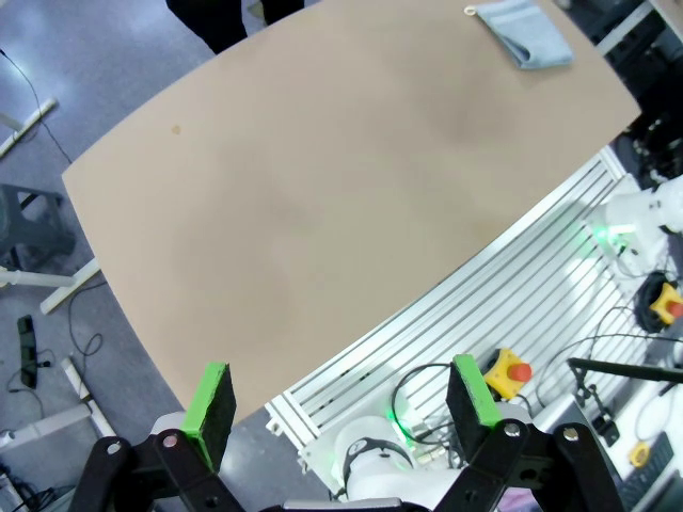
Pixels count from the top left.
<question>Which is closer: the spot at pixel (409, 64), the spot at pixel (591, 18)?</question>
<answer>the spot at pixel (409, 64)</answer>
<question>Between the spot at pixel (306, 224) and the spot at pixel (36, 369), what's closest to the camera?</question>
<answer>the spot at pixel (306, 224)</answer>
<question>Please report the distance between the lens and the spot at pixel (91, 143).</question>
<answer>1.54 m</answer>
<question>Kindly provide the distance between the spot at pixel (92, 256) and the spot at pixel (591, 18).</question>
<answer>3.11 m</answer>
<question>does the spot at pixel (573, 79) sit further than 0.5 m away from the lens
Reply YES or NO.</question>
<answer>YES</answer>
<question>Looking at this photo, what's the depth of the spot at pixel (92, 256)?</question>
<answer>1.50 m</answer>
<question>If you measured straight from the spot at pixel (409, 64) to the spot at pixel (306, 224) with a ruler, what would you get?</question>
<answer>0.38 m</answer>
